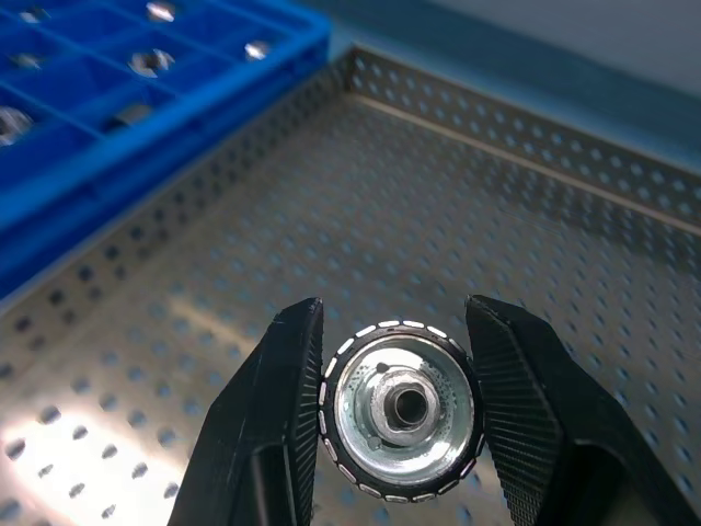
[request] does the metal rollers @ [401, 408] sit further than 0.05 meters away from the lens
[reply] Yes
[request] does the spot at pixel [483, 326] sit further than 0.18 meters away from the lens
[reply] No
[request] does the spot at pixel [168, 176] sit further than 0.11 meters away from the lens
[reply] Yes
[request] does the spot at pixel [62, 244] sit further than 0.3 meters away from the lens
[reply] No
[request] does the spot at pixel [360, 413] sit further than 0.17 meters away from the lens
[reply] No
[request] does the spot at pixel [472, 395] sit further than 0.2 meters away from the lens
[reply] No
